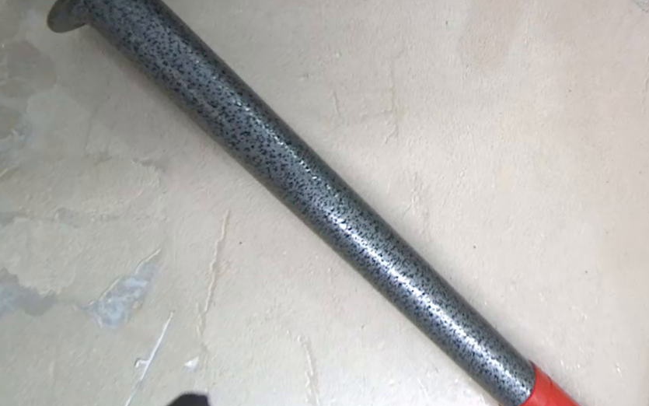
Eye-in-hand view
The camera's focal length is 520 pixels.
In the real scene, pixel (x=273, y=255) and pixel (x=176, y=4) are separated by 100 mm, point to point.
Pixel (x=81, y=161) sits 215 mm from the camera.
Pixel (x=180, y=286) has a depth from the camera of 222 mm.
The real-world distance between pixel (x=47, y=248) and pixel (x=81, y=161) is approximately 29 mm.
The range from the camera to pixel (x=176, y=135) is 221 mm.
The photo places pixel (x=47, y=248) at a depth of 214 mm.
The depth of pixel (x=130, y=170) is 218 mm.
The segment joining pixel (x=180, y=286) and pixel (x=130, y=170) has a length of 44 mm.
